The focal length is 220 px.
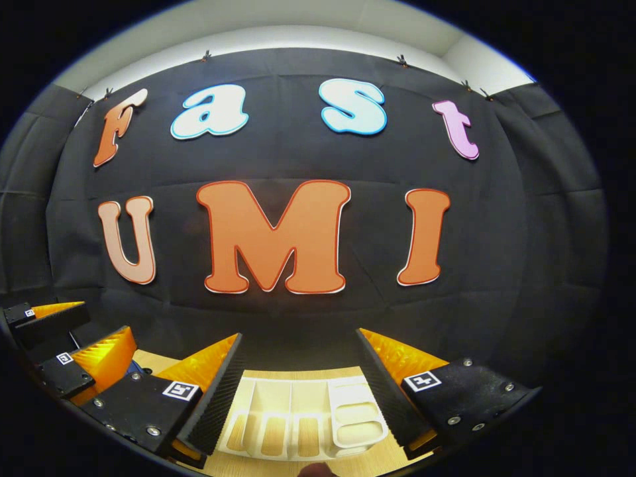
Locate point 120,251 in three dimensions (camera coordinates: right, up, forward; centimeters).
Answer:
(-61.1, -4.1, 44.8)

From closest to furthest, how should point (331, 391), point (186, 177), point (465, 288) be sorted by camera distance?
point (331, 391) → point (186, 177) → point (465, 288)

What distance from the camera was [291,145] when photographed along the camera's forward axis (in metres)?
0.452

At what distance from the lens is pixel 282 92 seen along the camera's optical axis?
0.434 m

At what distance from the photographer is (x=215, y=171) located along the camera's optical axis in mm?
442

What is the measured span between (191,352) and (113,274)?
415mm

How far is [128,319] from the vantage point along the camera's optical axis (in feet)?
1.548

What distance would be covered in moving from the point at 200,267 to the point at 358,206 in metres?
0.433

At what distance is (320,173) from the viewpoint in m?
0.466

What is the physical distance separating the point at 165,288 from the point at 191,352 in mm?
287

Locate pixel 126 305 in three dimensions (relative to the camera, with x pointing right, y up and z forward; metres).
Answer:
(-0.646, -0.260, 0.469)

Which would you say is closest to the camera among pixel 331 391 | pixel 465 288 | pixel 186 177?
pixel 331 391

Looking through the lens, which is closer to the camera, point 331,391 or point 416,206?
point 331,391

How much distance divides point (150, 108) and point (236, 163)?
435 millimetres

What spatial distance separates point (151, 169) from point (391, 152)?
2.113 ft

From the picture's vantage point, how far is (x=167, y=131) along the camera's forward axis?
411 mm

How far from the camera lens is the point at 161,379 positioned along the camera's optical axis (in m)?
0.055

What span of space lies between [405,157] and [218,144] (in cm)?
47.1

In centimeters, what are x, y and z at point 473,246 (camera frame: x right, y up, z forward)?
(49.4, -2.4, 53.7)

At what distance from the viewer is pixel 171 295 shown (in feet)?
1.608

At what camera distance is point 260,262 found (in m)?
0.485

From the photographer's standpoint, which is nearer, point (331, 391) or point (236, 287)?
point (331, 391)
